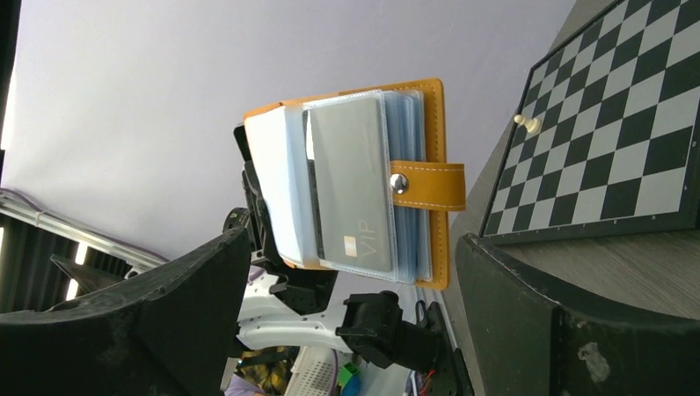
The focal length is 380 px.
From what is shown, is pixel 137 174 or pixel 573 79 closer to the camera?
pixel 573 79

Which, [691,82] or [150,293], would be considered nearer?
[150,293]

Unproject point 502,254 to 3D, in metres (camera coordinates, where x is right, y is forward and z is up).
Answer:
(0.045, 0.110, -0.017)

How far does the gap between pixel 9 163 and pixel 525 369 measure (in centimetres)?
111.0

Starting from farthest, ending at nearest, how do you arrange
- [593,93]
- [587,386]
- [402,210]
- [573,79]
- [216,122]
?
[216,122]
[573,79]
[593,93]
[402,210]
[587,386]

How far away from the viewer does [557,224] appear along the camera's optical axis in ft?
1.27

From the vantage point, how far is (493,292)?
0.346ft

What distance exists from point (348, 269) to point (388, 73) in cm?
59.7

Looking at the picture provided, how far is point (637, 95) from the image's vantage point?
34.8 centimetres

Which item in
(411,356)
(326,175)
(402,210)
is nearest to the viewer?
(402,210)

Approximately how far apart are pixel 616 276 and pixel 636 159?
0.335 feet

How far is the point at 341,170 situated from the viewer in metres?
0.19

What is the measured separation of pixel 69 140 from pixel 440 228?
3.035 ft

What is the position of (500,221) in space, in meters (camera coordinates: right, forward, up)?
(0.204, 0.507, -0.031)

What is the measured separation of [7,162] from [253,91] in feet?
1.94

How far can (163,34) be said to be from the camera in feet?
2.42

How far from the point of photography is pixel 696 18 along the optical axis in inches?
12.48

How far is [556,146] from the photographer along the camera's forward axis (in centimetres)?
44.7

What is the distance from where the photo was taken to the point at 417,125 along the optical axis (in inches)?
6.61

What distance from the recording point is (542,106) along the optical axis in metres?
0.53

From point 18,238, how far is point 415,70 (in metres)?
2.72

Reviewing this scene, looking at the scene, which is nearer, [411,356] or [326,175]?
[326,175]

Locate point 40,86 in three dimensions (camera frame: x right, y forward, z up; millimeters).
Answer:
(-639, 791, 230)
